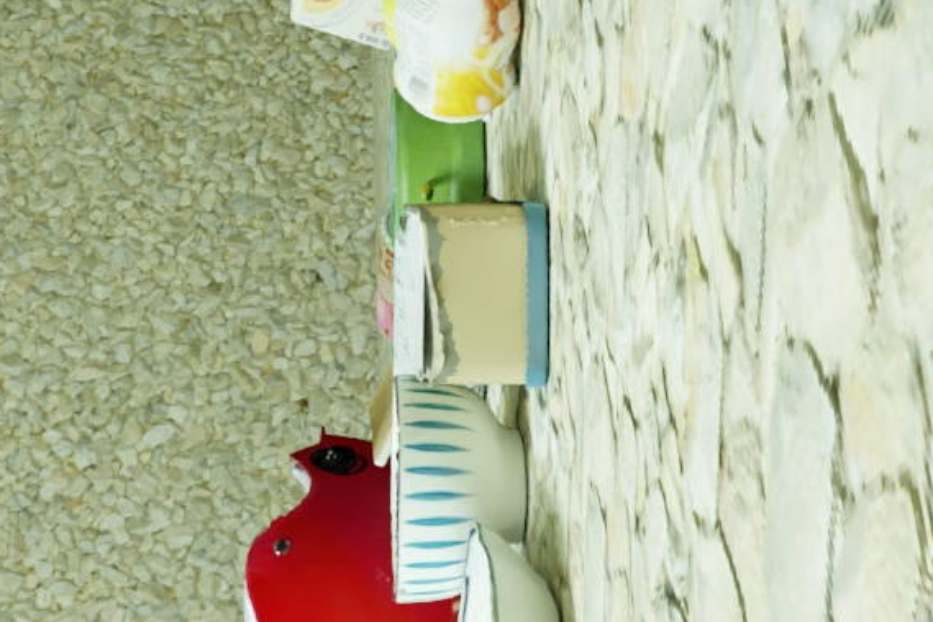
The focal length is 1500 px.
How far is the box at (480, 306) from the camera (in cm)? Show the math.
Edge pixels: (470, 203), (470, 387)
Real size ≈ 9.0 cm
Size in the image = 387 - 203 = 184 px
Depth = focal length × real size / size in the image = 1500 × 9.0 / 184 = 73.4 cm
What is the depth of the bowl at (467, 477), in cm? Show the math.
Edge pixels: (447, 385), (447, 599)
Real size ≈ 10.9 cm
Size in the image = 599 - 385 = 214 px
Depth = focal length × real size / size in the image = 1500 × 10.9 / 214 = 76.4 cm
